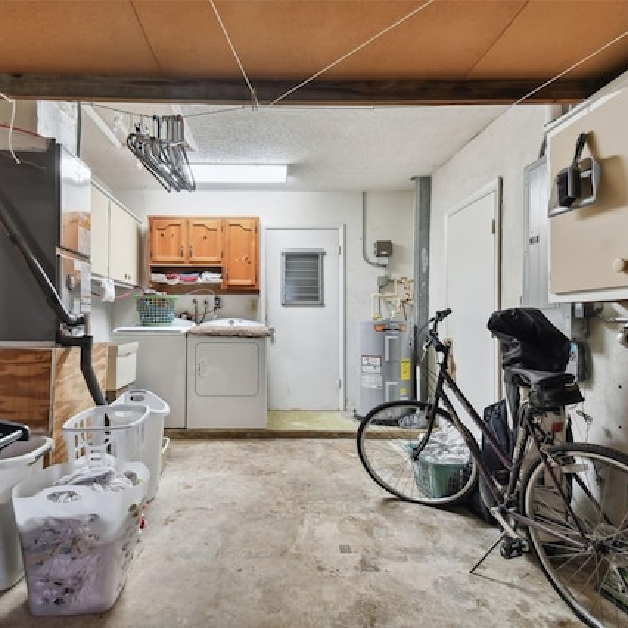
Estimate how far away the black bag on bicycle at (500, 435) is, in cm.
185.4
